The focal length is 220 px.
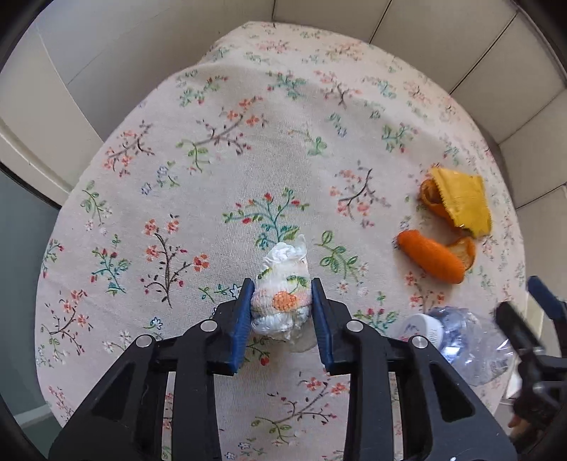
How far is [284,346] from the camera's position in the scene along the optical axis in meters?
0.127

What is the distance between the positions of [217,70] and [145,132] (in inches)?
3.74

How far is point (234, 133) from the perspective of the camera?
16.1 cm

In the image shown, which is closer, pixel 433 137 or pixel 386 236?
pixel 386 236

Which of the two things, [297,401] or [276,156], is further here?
[276,156]

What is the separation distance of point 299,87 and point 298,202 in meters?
0.113

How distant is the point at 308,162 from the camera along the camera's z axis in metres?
0.160

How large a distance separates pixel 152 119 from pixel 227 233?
0.135 metres

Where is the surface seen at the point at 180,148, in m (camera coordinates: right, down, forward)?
(-0.082, -0.067, 0.152)

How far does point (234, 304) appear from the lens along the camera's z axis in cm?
9.2

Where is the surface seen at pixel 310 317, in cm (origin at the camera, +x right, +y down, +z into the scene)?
(1.4, 4.2, 10.1)

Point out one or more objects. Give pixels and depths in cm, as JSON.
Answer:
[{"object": "tablecloth", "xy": [248, 148], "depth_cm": 15.9}, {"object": "wad", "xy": [283, 301], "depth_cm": 9.6}]

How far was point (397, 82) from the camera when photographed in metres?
0.214

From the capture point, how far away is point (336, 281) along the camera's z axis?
143 millimetres

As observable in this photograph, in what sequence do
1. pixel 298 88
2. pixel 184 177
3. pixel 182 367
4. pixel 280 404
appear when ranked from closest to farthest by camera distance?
pixel 182 367
pixel 280 404
pixel 184 177
pixel 298 88

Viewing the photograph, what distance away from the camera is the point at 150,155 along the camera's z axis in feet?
0.480

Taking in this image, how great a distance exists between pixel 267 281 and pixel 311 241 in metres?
0.053

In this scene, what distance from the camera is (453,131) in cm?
21.2
